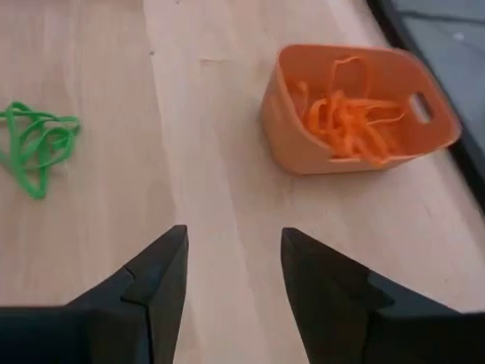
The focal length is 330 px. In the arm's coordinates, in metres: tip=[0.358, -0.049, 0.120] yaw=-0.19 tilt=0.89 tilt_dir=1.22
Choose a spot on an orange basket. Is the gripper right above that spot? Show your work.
Orange basket: at (425, 130)
Going straight down, the gripper lands at: (187, 302)
Error right in the picture: about 0.207 m
Error up in the picture: about 0.147 m
Picture right, in the arm's axes = (cos(yaw), sin(yaw)) = (cos(-0.19), sin(-0.19)) = (0.982, -0.189)
Picture up, in the arm's axes = (-sin(yaw), cos(yaw)) = (0.189, 0.982)
Move = error right * picture right + error up * picture up = 0.207 * (0.982, -0.189) + 0.147 * (0.189, 0.982) = (0.231, 0.105) m
Target = tip + move = (0.358, -0.049) + (0.231, 0.105) = (0.589, 0.056) m
Distance to move = sqrt(0.231^2 + 0.105^2) = 0.254 m
Lined up (within 0.02 m)? 0.254 >= 0.02, so no
